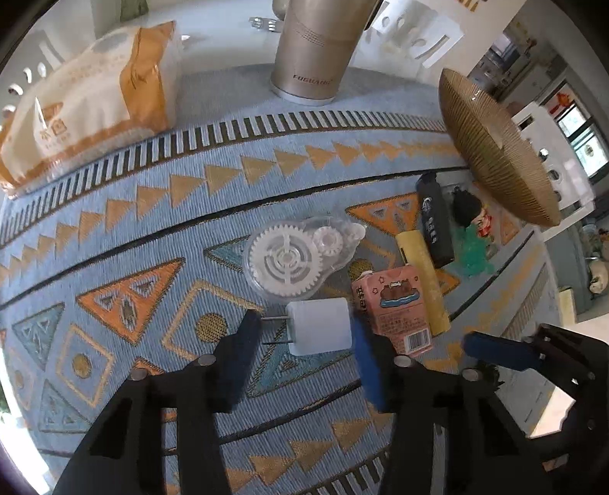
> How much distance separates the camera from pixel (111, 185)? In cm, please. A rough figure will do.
Depth: 13 cm.
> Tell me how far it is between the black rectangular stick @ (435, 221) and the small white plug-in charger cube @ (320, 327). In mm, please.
Straight line: 119 mm.
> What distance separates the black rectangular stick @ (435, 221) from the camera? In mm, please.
That's 160 mm.
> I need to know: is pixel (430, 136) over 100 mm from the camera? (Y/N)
Y
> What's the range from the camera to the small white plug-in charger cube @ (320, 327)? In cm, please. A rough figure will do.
Looks like 11 cm.
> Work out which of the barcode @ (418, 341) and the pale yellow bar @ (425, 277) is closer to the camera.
The barcode is the nearer one.
